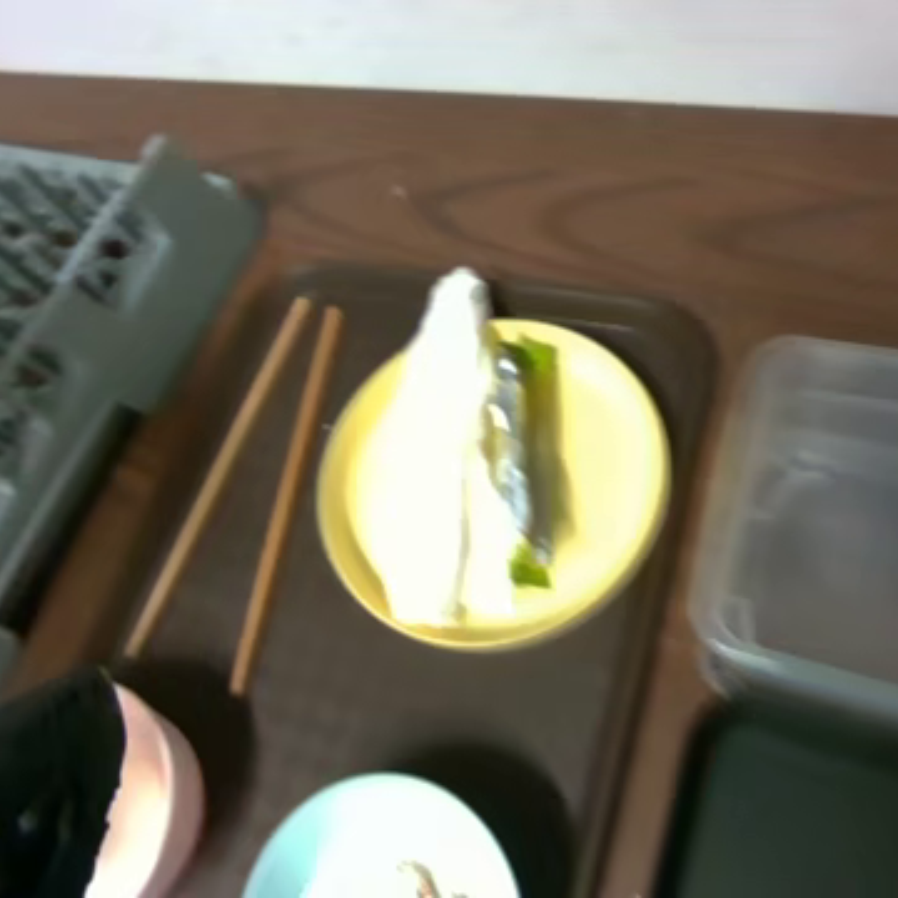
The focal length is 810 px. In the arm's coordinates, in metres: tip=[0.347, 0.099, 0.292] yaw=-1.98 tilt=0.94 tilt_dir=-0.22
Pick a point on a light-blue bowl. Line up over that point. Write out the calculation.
Light-blue bowl: pixel (380, 821)
Going straight down, the gripper lands at: (677, 836)
Gap right in the image: about -0.128 m
Gap up in the image: about 0.006 m
Image right, in the arm's axes = (cos(yaw), sin(yaw)) = (cos(-1.98), sin(-1.98)) = (-0.398, -0.917)
Image up, in the arm's axes = (-sin(yaw), cos(yaw)) = (0.917, -0.398)
Move = gap right * image right + gap up * image up = -0.128 * (-0.398, -0.917) + 0.006 * (0.917, -0.398) = (0.056, 0.115) m
New position = tip + move = (0.347, 0.099) + (0.056, 0.115) = (0.403, 0.214) m
Length of the move = sqrt(0.056^2 + 0.115^2) = 0.128 m
Lined up already (within 0.02 m)? 0.128 >= 0.02, so no
